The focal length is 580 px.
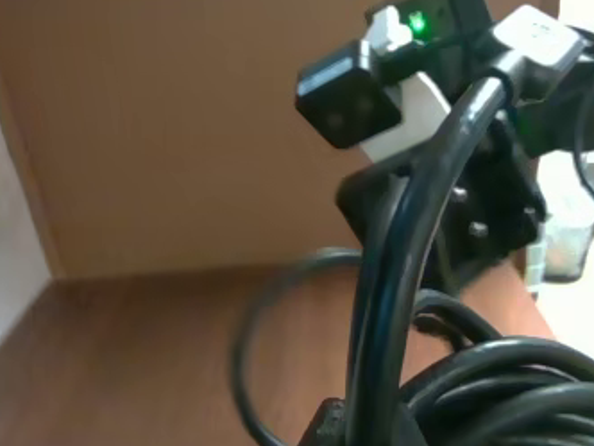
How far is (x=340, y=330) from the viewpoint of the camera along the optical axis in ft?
2.777

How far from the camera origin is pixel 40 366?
0.849 m

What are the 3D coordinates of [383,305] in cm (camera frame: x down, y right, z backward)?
(1.1, 1.2, -7.7)

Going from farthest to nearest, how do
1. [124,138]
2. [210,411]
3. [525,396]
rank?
[124,138] > [210,411] > [525,396]

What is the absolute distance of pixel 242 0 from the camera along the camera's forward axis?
2.871 feet

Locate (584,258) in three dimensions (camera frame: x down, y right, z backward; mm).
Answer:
(156, 1251, -2390)

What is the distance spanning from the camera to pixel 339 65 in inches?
11.41

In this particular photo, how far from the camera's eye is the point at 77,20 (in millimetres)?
903

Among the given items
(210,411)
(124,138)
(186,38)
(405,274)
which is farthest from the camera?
(124,138)

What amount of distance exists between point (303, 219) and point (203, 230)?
174 mm

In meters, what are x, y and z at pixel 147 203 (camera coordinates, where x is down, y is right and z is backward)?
(-0.033, -0.247, -1.022)

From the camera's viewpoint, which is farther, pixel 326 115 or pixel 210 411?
pixel 210 411

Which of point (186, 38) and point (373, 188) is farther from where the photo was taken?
point (186, 38)

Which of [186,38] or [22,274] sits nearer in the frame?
[186,38]

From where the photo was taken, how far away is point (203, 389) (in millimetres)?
763

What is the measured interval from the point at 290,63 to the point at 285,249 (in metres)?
0.324

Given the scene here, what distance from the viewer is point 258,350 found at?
82.4 centimetres

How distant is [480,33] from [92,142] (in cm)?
78.2

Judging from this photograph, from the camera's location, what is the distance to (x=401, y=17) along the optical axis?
0.337 metres

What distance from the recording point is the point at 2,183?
3.118 feet

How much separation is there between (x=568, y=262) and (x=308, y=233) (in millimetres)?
1787

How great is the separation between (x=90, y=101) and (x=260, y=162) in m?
0.276

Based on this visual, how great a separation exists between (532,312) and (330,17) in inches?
21.17
